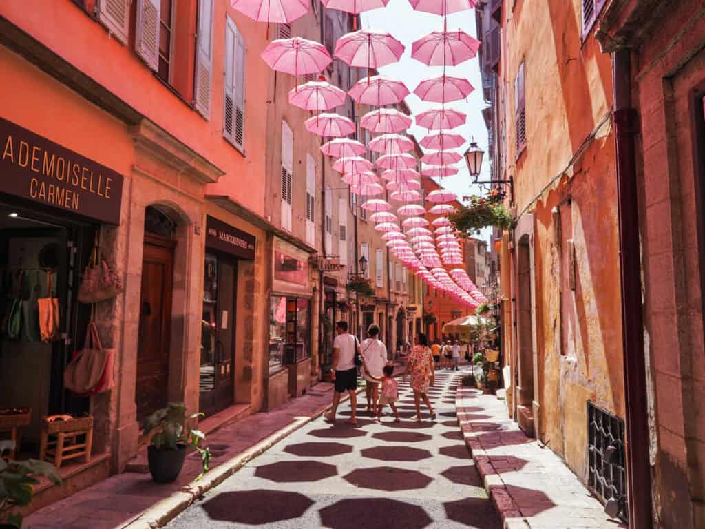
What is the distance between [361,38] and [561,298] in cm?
493

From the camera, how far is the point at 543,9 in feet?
24.3

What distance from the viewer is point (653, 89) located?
3785 mm

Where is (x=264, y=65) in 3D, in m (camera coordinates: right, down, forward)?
(-1.91, -4.28, 11.57)

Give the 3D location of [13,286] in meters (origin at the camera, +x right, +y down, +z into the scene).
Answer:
(-3.59, 0.23, 5.69)

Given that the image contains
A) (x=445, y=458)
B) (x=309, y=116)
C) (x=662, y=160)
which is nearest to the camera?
(x=662, y=160)

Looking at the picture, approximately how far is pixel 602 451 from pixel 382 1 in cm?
591

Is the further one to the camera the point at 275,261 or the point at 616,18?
the point at 275,261

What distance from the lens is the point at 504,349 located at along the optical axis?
14.2 m

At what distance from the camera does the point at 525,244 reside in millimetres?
9289

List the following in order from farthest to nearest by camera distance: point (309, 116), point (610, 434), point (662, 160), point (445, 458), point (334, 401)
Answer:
1. point (309, 116)
2. point (334, 401)
3. point (445, 458)
4. point (610, 434)
5. point (662, 160)

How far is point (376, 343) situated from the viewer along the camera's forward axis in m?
10.8

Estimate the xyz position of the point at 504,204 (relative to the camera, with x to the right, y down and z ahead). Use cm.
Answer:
(348, -137, 1231)

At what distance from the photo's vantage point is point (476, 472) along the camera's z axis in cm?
644

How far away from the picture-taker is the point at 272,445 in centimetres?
777

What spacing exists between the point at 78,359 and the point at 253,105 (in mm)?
6899

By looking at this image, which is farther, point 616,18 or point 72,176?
point 72,176

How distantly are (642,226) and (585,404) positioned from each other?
2330 millimetres

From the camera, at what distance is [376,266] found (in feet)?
93.5

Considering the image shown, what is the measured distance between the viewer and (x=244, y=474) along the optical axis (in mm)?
6223

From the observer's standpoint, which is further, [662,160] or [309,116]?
[309,116]

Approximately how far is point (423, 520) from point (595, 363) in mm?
2200

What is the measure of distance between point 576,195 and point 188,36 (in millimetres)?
5831
